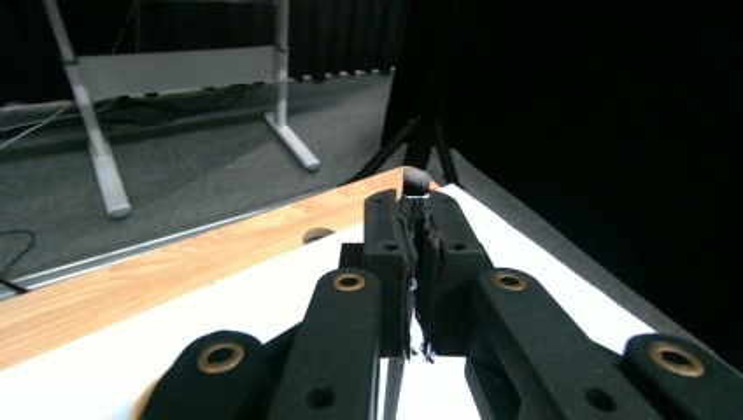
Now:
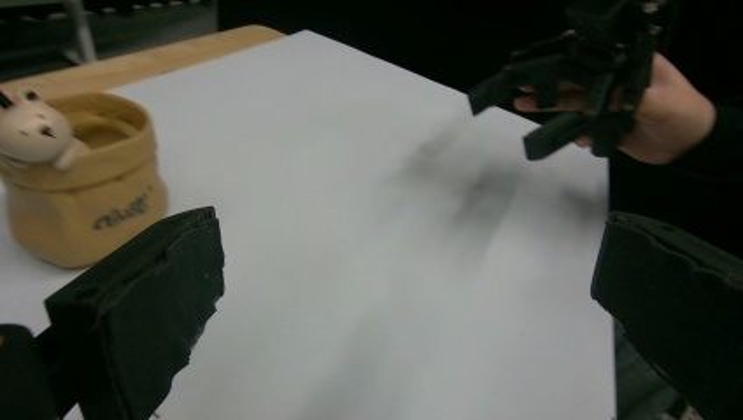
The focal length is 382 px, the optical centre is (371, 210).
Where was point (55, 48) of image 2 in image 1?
[261, 110]
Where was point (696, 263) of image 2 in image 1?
on the gripper
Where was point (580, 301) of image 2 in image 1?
out of view
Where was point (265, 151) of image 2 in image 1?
hidden
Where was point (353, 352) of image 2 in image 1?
out of view
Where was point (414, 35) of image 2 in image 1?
[580, 152]
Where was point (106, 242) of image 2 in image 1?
out of view
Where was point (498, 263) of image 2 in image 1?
out of view
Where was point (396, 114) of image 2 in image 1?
hidden
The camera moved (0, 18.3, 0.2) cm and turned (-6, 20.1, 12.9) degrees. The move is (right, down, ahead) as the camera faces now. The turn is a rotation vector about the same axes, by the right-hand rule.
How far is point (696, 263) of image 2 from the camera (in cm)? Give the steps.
In image 1: it moves with the camera, so can't triangulate
Depth by eye ≈ 6.7 cm
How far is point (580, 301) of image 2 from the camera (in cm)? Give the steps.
In image 1: out of view, so can't triangulate
Depth by eye ≈ 30.3 cm
